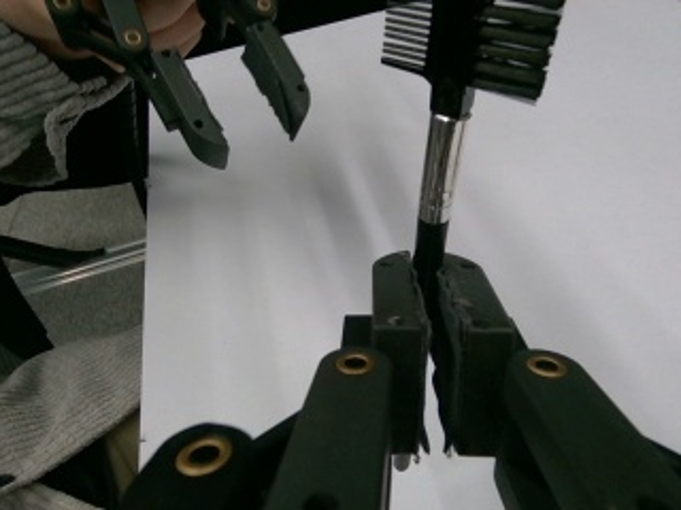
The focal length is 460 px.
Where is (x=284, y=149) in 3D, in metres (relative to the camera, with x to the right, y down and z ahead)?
(-0.043, -0.082, 0.363)

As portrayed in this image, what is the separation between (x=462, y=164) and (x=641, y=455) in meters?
0.281

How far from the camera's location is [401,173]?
317 mm

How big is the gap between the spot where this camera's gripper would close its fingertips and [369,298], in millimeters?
141

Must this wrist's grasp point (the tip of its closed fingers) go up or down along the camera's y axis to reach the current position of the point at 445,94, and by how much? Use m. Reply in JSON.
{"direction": "up", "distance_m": 0.034}

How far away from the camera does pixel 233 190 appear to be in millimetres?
342

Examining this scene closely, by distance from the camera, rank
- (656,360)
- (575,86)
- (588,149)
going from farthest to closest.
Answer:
(575,86)
(588,149)
(656,360)

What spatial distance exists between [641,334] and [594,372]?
32mm

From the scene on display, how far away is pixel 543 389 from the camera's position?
0.061 m

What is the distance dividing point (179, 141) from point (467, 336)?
14.96 inches

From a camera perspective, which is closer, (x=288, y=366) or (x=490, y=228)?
(x=288, y=366)

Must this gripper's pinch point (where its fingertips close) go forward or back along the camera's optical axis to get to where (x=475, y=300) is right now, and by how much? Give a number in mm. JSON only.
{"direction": "back", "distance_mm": 30}

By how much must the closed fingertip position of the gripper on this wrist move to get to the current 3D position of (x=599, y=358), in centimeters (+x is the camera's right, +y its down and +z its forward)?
(10.1, 4.1, 9.1)

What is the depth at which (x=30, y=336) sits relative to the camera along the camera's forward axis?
1.491 feet

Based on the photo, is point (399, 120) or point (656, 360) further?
point (399, 120)

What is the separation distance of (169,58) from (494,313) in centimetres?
17.0

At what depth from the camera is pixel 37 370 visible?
0.362 m

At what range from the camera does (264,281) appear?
27.6 cm

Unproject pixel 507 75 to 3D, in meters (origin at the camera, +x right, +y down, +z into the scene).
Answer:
(0.027, -0.029, 0.072)

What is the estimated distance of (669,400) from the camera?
185mm

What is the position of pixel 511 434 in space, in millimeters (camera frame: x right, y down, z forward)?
(25, 27, 67)

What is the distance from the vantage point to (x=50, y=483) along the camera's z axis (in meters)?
0.295

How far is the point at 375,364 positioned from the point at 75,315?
1227 mm

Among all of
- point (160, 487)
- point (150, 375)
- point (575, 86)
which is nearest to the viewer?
point (160, 487)

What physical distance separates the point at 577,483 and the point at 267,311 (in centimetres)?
22.5

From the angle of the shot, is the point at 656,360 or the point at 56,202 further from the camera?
the point at 56,202

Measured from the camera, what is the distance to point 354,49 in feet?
1.486
